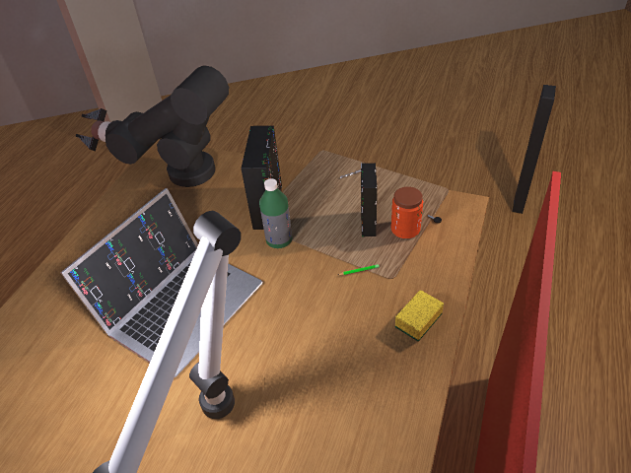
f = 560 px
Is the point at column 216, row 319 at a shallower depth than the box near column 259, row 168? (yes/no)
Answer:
Yes.
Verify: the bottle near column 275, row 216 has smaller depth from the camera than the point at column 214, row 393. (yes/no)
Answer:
No.
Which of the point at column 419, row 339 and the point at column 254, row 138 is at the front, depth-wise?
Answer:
The point at column 419, row 339.
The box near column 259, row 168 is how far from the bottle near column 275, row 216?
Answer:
0.12 metres.
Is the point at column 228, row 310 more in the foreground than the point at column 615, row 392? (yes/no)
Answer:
Yes.
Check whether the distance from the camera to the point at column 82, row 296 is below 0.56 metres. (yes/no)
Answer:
No.
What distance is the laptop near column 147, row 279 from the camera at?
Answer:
1.34 metres.
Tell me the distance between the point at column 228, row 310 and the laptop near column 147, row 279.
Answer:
0.21 metres.
